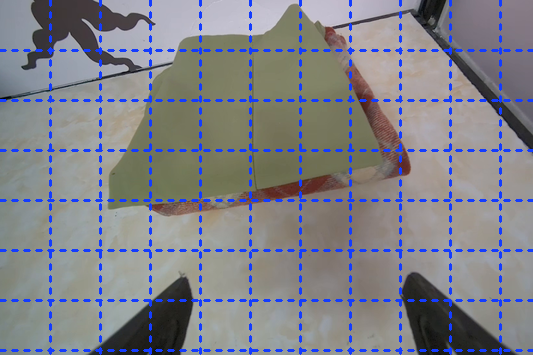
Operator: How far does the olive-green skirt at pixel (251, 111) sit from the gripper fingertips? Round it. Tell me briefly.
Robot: Something like 15 cm.
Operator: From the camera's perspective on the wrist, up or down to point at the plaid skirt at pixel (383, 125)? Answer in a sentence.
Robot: Camera frame says up.
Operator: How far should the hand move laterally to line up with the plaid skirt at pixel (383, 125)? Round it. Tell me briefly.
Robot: From here, 8 cm to the right.
